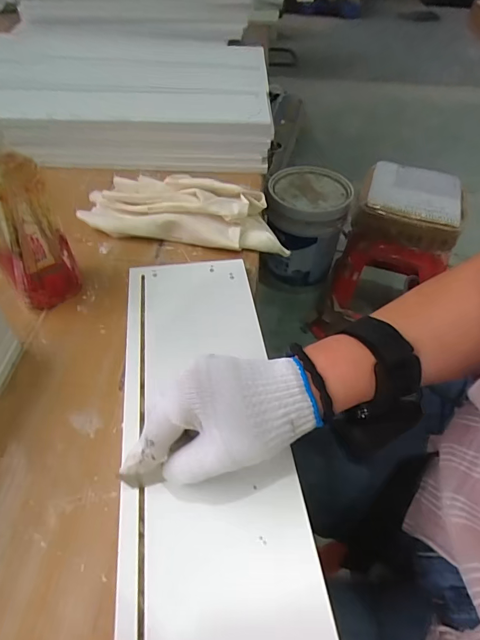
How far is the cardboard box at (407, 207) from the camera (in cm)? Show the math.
Endpoints: (358, 195), (463, 222)
True size ≈ 32.4 cm
Size in pixels = √((463 - 358)² + (222 - 195)²) = 108 px
Focal length ≈ 410 px
Distance from the camera = focal length × true size / size in pixels = 410 × 32.4 / 108 = 123.0 cm
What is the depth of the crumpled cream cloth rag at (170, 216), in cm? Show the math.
Endpoints: (76, 214), (277, 238)
True size ≈ 25.6 cm
Size in pixels = √((277 - 76)² + (238 - 214)²) = 202 px
Distance from the camera = focal length × true size / size in pixels = 410 × 25.6 / 202 = 52.0 cm
